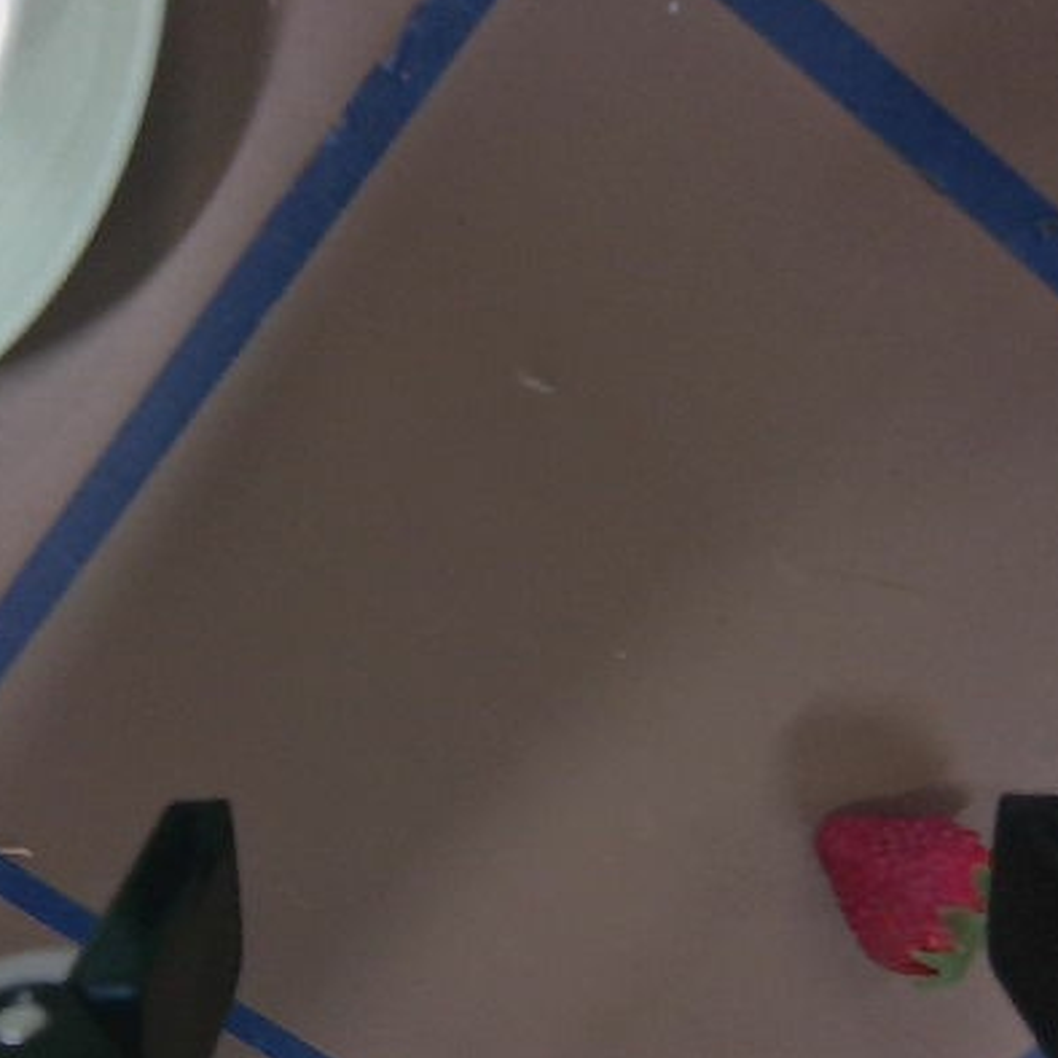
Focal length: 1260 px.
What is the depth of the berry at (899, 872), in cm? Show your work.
True size: about 2.9 cm
Opposite edges: (891, 971), (905, 813)
Apparent size = sqrt((905 - 891)^2 + (971 - 813)^2) = 159 px
Depth = focal length * true size / apparent size = 1260 * 2.9 / 159 = 23.0 cm
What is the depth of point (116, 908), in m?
0.118
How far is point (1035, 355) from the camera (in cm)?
21.7
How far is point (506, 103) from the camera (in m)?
0.207
